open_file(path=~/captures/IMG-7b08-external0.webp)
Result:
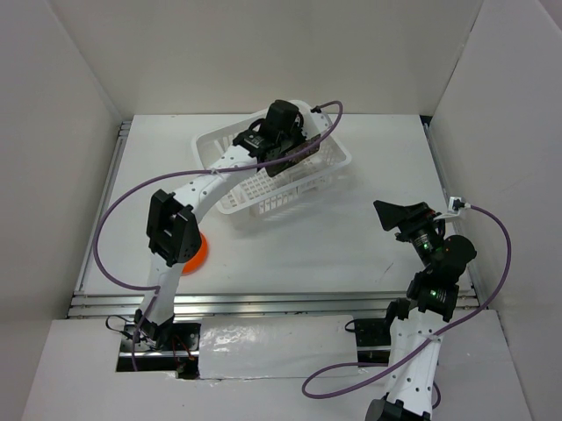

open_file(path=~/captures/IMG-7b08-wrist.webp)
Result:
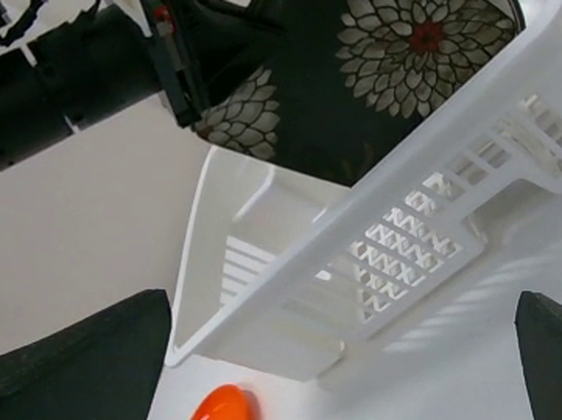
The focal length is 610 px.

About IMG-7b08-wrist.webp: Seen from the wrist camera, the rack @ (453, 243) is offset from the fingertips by 7.4cm to the right.
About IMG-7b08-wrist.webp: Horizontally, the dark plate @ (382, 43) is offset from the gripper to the right.
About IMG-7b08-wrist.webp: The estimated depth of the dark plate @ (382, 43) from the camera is 45.0cm.
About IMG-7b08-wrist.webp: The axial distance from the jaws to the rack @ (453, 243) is 21.5cm.
